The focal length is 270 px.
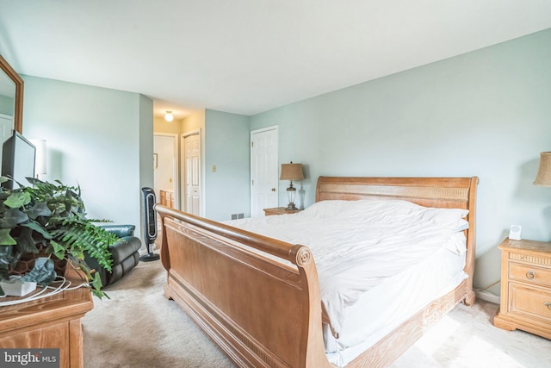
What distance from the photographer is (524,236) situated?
7.72 feet

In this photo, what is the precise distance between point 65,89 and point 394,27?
156 inches

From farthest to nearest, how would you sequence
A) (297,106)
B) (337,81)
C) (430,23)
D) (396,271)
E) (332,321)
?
(297,106)
(337,81)
(430,23)
(396,271)
(332,321)

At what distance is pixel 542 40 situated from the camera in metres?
2.24

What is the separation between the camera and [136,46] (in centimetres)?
254

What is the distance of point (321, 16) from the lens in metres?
2.06

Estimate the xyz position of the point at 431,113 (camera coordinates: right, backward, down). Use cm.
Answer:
(169, -288, -76)

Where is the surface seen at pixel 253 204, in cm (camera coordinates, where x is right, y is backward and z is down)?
(-44, -538, 42)

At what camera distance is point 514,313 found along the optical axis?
82.0 inches

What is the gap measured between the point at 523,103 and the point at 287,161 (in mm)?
3039

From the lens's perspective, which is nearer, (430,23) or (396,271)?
(396,271)

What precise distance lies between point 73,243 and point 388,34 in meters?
2.61

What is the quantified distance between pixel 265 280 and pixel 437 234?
1558 mm

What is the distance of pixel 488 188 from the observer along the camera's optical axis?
2.53 meters

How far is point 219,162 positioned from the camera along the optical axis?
510 centimetres

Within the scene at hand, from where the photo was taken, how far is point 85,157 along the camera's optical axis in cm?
366

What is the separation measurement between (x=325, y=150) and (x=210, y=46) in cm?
216

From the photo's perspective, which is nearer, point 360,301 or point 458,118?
point 360,301

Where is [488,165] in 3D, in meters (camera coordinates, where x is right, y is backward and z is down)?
(2.01, -2.52, -0.18)

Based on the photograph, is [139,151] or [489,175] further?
[139,151]

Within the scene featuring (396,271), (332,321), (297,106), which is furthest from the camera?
(297,106)

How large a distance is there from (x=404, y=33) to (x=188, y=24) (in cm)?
181

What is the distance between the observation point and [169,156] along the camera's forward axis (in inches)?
295
